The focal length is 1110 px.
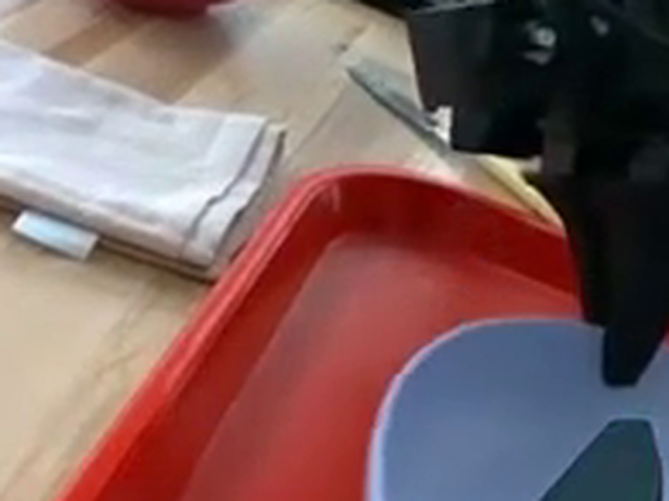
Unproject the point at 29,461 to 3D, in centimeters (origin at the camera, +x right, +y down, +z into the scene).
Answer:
(-8.0, 5.8, 32.6)

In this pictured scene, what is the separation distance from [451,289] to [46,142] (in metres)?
0.166

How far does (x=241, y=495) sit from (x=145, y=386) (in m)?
0.042

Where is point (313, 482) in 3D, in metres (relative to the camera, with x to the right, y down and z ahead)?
(-0.005, 0.071, 0.346)

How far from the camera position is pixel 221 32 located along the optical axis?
0.633 m

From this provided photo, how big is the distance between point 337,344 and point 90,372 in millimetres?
88

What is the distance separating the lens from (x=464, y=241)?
1.633 feet

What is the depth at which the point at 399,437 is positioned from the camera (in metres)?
0.303

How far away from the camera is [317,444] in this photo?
361 mm

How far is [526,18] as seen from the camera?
0.327 metres

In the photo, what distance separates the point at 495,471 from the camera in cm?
33.5

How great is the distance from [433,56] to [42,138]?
0.600 feet

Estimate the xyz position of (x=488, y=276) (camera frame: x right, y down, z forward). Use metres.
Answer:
(0.068, 0.011, 0.485)

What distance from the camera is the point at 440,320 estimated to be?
1.457ft

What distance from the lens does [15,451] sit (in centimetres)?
32.7

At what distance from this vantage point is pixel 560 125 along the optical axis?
36.4cm
